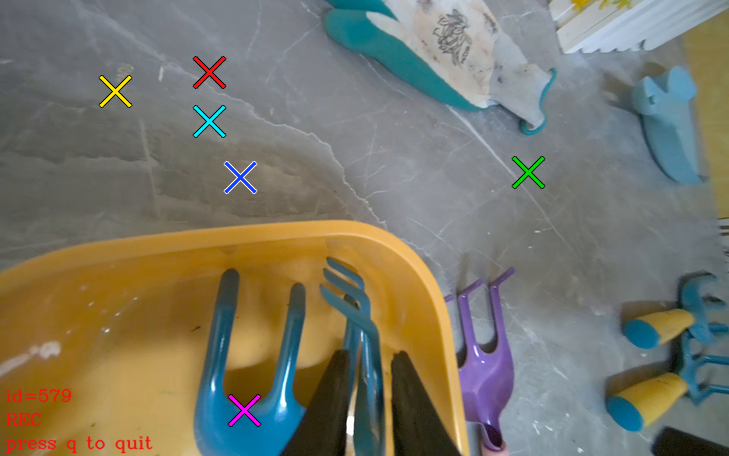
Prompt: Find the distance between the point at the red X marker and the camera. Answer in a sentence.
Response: The distance between the camera and the point at the red X marker comes out to 15.1 centimetres.

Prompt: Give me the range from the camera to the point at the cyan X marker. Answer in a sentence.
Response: Along the camera's viewing axis, the point at the cyan X marker is 14.7 centimetres out.

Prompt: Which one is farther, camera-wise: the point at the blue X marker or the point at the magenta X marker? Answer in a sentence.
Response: In this photo, of the point at the blue X marker and the point at the magenta X marker, the more distant one is the point at the blue X marker.

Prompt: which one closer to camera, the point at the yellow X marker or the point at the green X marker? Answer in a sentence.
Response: Looking at the point at the yellow X marker and the point at the green X marker, what sits nearer the lens is the point at the yellow X marker.

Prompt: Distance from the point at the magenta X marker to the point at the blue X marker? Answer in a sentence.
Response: The actual distance between the point at the blue X marker and the point at the magenta X marker is close to 11.3 centimetres.

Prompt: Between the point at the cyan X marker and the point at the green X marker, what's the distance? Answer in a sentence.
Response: The Euclidean distance from the point at the cyan X marker to the point at the green X marker measures 25.9 centimetres.

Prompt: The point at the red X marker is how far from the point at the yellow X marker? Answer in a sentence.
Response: The distance from the point at the yellow X marker to the point at the red X marker is 4.6 centimetres.

